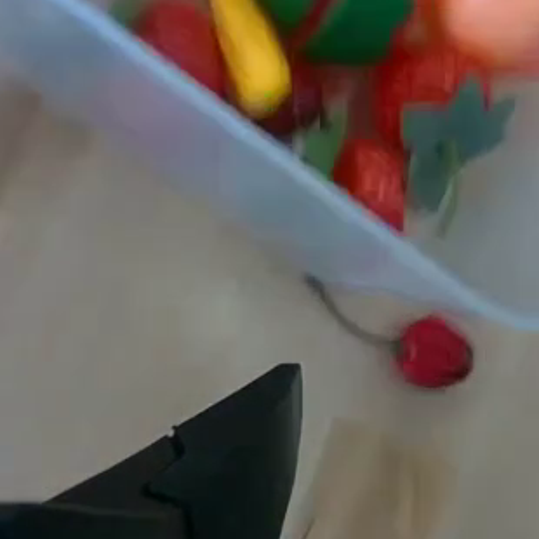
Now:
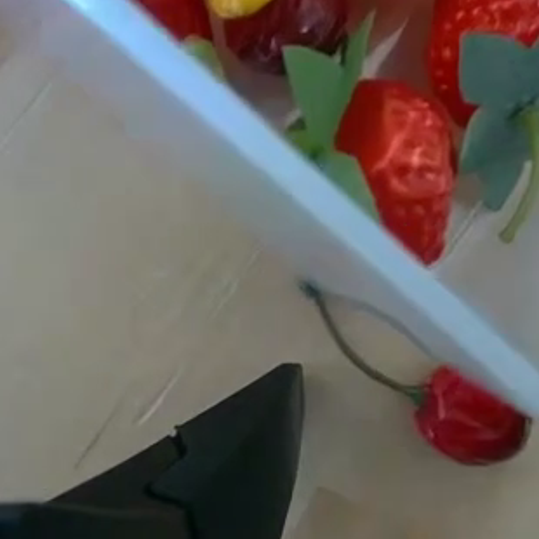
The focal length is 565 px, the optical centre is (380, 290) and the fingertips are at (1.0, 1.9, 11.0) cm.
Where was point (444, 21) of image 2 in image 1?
[386, 95]
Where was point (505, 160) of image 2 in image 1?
[436, 178]
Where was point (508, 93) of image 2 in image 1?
[433, 137]
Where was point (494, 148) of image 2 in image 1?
[428, 170]
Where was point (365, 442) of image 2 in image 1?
[362, 385]
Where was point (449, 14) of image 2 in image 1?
[389, 91]
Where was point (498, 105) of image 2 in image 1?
[428, 145]
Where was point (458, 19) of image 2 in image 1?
[396, 96]
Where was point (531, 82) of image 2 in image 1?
[446, 130]
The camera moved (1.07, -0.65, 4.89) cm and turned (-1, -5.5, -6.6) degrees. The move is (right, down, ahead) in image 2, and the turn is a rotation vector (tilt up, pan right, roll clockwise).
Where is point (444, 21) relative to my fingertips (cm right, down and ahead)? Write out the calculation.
Same point in image 1: (386, 95)
Lens distortion: small
Without the rotation = (386, 95) rotated by (1, 5.5, 6.6) degrees = (464, 88)
Shift in y = 88 - 21 = 67 px
Pixels from centre = 88 - 290 = -202 px
Depth = (focal length × move down - pixels from centre × move ahead) / shift = (565 × (-0.65) - (-202) × 4.89) / 67 = (-367.25 - (-987.78)) / 67 = 620.53 / 67 = 9.3 cm
Right of the camera = (x - centre x) × depth / focal length = (444 - 380) × 9.3 / 565 = 1.1 cm
Down from the camera = (y - centre y) × depth / focal length = (21 - 290) × 9.3 / 565 = -4.4 cm
From the fingertips = (right, down, depth) - fingertips = (1.1, -4.4, 9.3) - (1.0, 1.9, 11.0) = (0.1, -6.3, -1.7) cm
If I closed now, would that point be between the fingertips? no
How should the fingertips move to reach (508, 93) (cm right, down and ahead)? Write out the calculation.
Same point in image 1: (433, 137)
Lens distortion: small
Without the rotation = (433, 137) rotated by (1, 5.5, 6.6) degrees = (507, 134)
Shift in y = 134 - 93 = 41 px
Pixels from centre = 134 - 290 = -156 px
Depth = (focal length × move down - pixels from centre × move ahead) / shift = (565 × (-0.65) - (-156) × 4.89) / 41 = (-367.25 - (-762.84)) / 41 = 395.59 / 41 = 9.6 cm
Right of the camera = (x - centre x) × depth / focal length = (508 - 380) × 9.6 / 565 = 2.2 cm
Down from the camera = (y - centre y) × depth / focal length = (93 - 290) × 9.6 / 565 = -3.3 cm
From the fingertips = (right, down, depth) - fingertips = (2.2, -3.3, 9.6) - (1.0, 1.9, 11.0) = (1.2, -5.2, -1.4) cm
If I closed now, would that point be between the fingertips? no
